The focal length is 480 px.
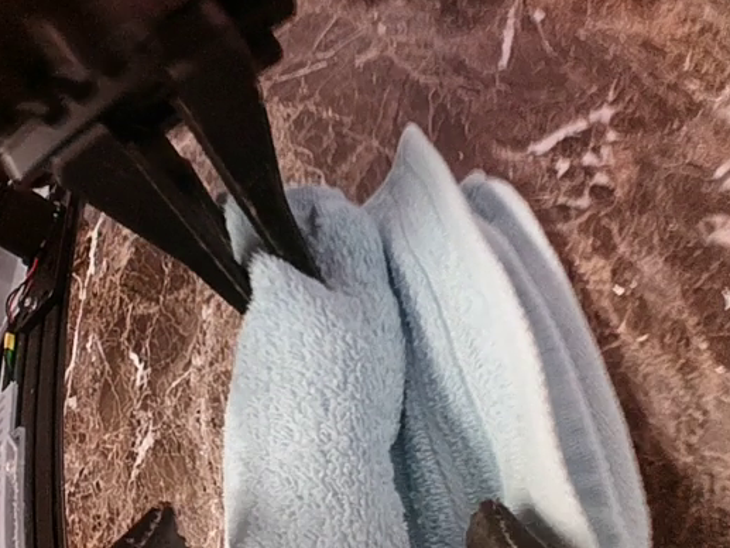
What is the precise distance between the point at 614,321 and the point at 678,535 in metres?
0.065

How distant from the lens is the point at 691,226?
0.130 meters

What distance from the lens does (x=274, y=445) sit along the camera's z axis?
10.0 cm

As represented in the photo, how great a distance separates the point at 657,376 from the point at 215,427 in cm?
16.7

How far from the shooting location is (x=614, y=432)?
0.339 ft

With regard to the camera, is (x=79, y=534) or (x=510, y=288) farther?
(x=79, y=534)

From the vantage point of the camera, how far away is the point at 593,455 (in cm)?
9.9

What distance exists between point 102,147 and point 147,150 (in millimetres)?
13

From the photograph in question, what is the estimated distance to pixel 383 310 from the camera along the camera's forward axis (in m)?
0.133

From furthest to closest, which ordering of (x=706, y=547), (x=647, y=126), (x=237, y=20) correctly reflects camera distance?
1. (x=647, y=126)
2. (x=237, y=20)
3. (x=706, y=547)

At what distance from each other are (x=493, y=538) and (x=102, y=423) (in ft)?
0.758

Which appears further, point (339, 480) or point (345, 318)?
point (345, 318)

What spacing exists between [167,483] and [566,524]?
0.171 meters

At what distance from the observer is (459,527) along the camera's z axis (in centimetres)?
10.9

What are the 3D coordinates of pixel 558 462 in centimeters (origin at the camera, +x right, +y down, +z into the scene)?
(4.2, 3.9, 9.2)

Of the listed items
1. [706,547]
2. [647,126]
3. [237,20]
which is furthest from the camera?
[647,126]

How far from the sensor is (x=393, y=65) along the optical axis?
0.244 metres

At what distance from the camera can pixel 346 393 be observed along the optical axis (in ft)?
0.348

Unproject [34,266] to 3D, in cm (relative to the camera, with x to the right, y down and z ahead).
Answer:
(-29.9, -0.8, 36.8)

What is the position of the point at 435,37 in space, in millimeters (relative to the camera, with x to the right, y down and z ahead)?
(40, -127, 238)

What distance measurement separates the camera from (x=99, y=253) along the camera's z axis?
0.327 metres

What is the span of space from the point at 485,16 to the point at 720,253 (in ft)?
0.563
